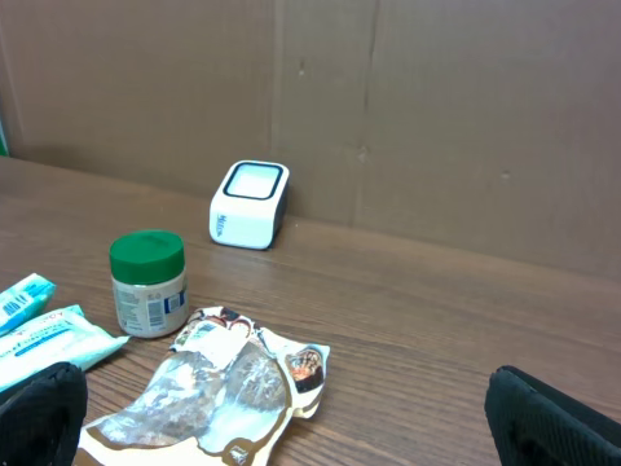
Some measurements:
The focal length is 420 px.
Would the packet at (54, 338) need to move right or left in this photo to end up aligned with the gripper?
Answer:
right
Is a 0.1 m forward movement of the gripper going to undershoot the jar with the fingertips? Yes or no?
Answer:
yes
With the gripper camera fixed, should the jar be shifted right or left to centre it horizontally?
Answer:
right
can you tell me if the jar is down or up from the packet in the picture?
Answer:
up
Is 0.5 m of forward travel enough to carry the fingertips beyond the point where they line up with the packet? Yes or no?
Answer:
yes
